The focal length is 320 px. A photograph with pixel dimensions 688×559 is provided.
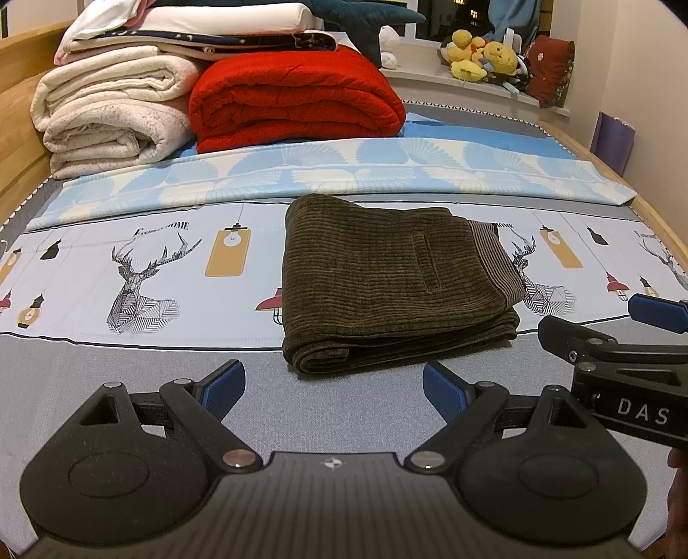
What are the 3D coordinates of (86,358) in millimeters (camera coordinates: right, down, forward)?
(-349, 102, 341)

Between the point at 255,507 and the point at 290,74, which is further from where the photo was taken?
the point at 290,74

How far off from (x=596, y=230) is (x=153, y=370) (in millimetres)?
941

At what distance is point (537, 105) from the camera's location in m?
1.154

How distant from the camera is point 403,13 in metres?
0.663

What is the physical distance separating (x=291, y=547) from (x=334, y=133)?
897mm

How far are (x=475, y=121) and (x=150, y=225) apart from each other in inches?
48.12

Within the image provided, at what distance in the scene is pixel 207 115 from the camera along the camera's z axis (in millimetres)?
716

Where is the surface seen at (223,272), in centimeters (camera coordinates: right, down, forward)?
(-17.0, -2.0, 46.8)

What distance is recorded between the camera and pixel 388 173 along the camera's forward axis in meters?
0.691

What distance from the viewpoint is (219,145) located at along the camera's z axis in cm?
78.8

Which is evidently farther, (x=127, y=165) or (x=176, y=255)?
(x=127, y=165)

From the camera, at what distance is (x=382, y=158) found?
0.749 meters

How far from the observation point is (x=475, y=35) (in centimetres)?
152.6

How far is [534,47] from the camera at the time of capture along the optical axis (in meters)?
1.078

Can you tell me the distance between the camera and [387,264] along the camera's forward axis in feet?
1.339

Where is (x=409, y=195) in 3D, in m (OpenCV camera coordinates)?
(0.150, -0.186, 0.639)

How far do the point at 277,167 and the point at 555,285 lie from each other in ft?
2.077

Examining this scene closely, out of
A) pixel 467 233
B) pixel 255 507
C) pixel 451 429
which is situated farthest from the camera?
pixel 467 233

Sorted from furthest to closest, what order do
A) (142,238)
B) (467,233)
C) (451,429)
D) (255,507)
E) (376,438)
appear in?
1. (142,238)
2. (467,233)
3. (376,438)
4. (451,429)
5. (255,507)

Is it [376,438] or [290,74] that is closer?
[376,438]

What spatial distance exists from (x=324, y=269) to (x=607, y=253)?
2.130 ft

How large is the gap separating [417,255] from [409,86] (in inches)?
44.54
